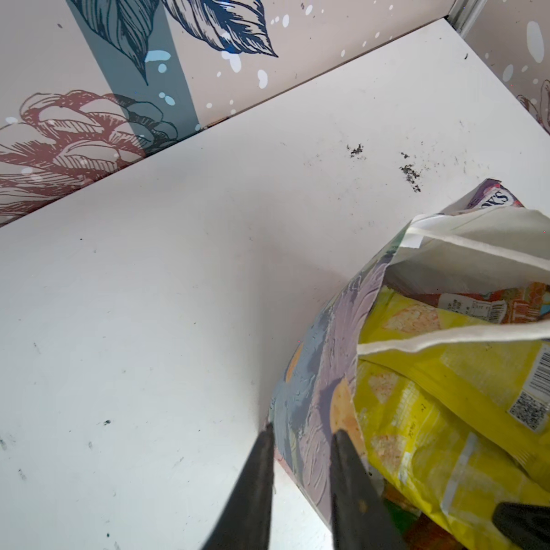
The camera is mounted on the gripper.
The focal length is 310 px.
To face the yellow packet at (448, 468) head-on, the hand should translate 8.1 cm right and 7.8 cm down.
The along-axis distance from the fingertips to the yellow packet at (448, 468) works out to 4.2 cm.
